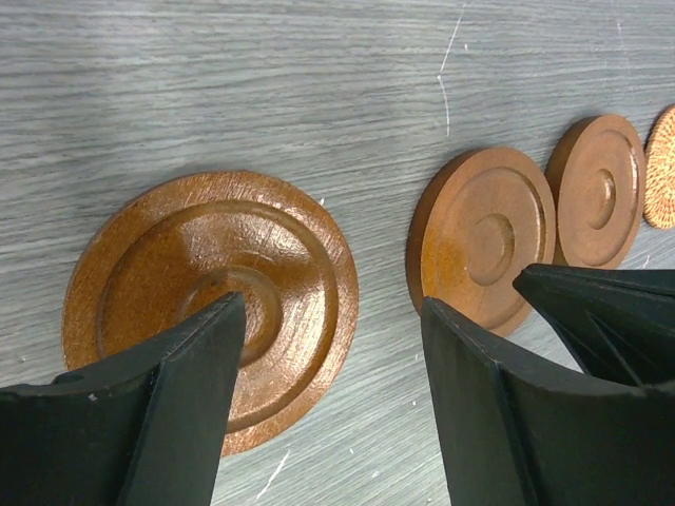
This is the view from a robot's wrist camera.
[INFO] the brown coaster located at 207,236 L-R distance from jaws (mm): 44 left
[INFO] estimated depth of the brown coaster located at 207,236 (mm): 145
